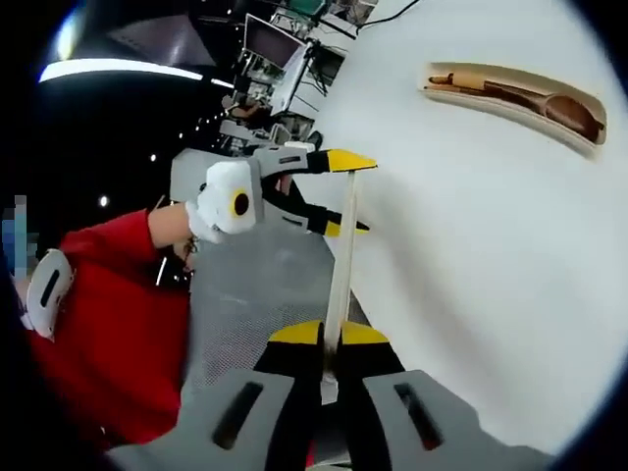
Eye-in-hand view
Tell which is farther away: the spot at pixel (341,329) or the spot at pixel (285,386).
The spot at pixel (341,329).
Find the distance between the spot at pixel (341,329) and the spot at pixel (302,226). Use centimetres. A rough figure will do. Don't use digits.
Sixteen centimetres.
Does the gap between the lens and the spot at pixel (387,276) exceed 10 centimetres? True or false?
True.
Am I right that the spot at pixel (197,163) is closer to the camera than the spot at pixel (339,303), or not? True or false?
False.
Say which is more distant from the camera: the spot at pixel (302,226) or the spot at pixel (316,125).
The spot at pixel (316,125).
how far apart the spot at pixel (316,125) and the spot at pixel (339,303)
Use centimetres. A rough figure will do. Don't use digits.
Sixty-one centimetres.
